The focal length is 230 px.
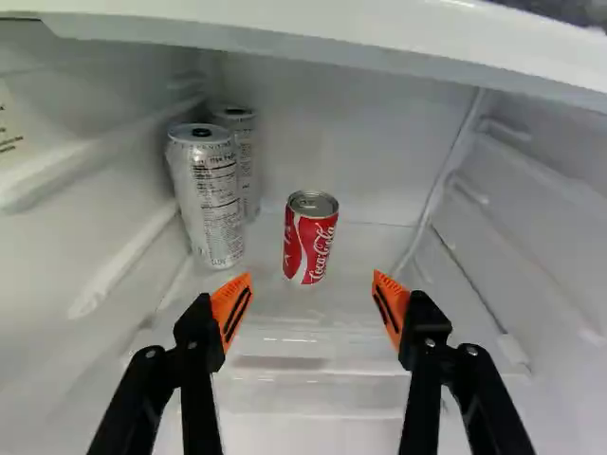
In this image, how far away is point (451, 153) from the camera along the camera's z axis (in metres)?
0.349

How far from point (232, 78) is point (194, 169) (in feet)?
0.572

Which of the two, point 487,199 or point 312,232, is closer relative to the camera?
point 312,232

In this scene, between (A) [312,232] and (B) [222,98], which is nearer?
(A) [312,232]

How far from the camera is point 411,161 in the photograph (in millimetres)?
361

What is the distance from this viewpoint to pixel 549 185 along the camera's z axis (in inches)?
8.83

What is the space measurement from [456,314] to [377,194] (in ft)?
0.727

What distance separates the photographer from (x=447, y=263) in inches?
14.29

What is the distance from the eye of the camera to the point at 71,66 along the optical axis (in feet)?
0.399

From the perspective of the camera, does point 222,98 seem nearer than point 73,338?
No

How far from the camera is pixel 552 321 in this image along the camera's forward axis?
8.33 inches

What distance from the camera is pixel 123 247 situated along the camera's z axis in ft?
0.601

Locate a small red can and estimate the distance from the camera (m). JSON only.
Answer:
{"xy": [310, 237], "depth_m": 0.232}

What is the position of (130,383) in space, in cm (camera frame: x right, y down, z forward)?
(-8.0, 6.4, 9.7)

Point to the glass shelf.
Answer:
[285, 328]

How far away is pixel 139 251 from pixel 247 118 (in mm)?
200

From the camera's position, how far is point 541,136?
9.27 inches

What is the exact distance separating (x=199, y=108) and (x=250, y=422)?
43.6 cm

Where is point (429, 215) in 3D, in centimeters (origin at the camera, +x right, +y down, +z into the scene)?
(21.4, -4.0, 41.5)
